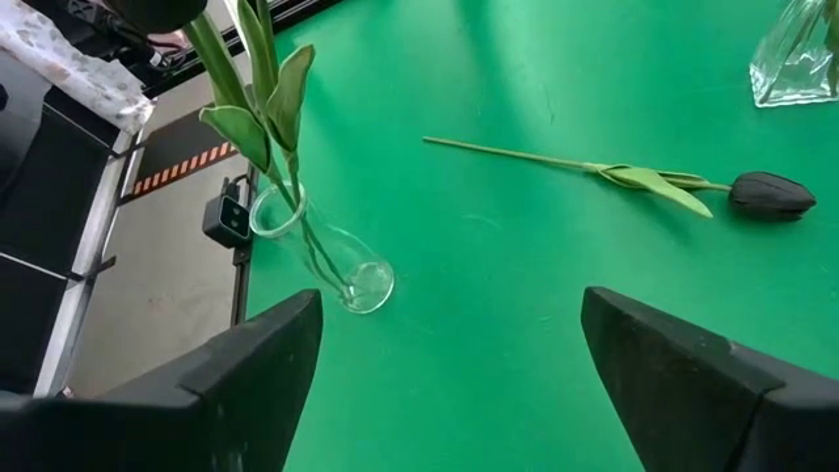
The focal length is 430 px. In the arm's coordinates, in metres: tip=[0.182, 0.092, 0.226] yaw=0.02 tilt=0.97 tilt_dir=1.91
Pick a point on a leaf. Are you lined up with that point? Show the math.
Leaf: at (231, 119)
Spot straight below the gripper: (575, 424)
Error right in the image ≈ -0.081 m
Error up in the image ≈ 0.082 m
Image right, in the arm's axes = (cos(yaw), sin(yaw)) = (cos(0.02), sin(0.02)) = (1.000, 0.020)
Image up, in the arm's axes = (-sin(yaw), cos(yaw)) = (-0.020, 1.000)
Move = error right × image right + error up × image up = -0.081 × (1.000, 0.020) + 0.082 × (-0.020, 1.000) = (-0.083, 0.080) m
Target = tip + move = (0.182, 0.092) + (-0.083, 0.080) = (0.099, 0.172) m
Distance to move = √((-0.083)² + 0.080²) = 0.115 m
Lined up (within 0.02 m)? 0.115 ≥ 0.02, so no
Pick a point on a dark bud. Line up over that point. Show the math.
Dark bud: at (767, 197)
Spot straight below the gripper: (575, 424)
Error right in the image ≈ 0.160 m
Error up in the image ≈ 0.141 m
Image right, in the arm's axes = (cos(yaw), sin(yaw)) = (cos(0.02), sin(0.02)) = (1.000, 0.020)
Image up, in the arm's axes = (-sin(yaw), cos(yaw)) = (-0.020, 1.000)
Move = error right × image right + error up × image up = 0.160 × (1.000, 0.020) + 0.141 × (-0.020, 1.000) = (0.157, 0.144) m
Target = tip + move = (0.182, 0.092) + (0.157, 0.144) = (0.339, 0.236) m
Distance to move = √(0.157² + 0.144²) = 0.213 m
Already lined up (within 0.02 m)? 0.213 ≥ 0.02, so no
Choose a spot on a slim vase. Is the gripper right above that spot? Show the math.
Slim vase: at (354, 274)
Spot straight below the gripper: (575, 424)
Error right in the image ≈ -0.183 m
Error up in the image ≈ 0.145 m
Image right, in the arm's axes = (cos(yaw), sin(yaw)) = (cos(0.02), sin(0.02)) = (1.000, 0.020)
Image up, in the arm's axes = (-sin(yaw), cos(yaw)) = (-0.020, 1.000)
Move = error right × image right + error up × image up = -0.183 × (1.000, 0.020) + 0.145 × (-0.020, 1.000) = (-0.186, 0.141) m
Target = tip + move = (0.182, 0.092) + (-0.186, 0.141) = (-0.004, 0.233) m
Distance to move = √((-0.186)² + 0.141²) = 0.233 m
Lined up (within 0.02 m)? 0.233 ≥ 0.02, so no
